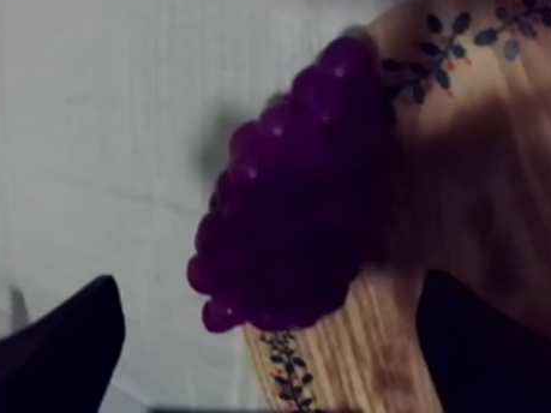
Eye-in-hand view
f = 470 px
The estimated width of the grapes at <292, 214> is 61 millimeters.
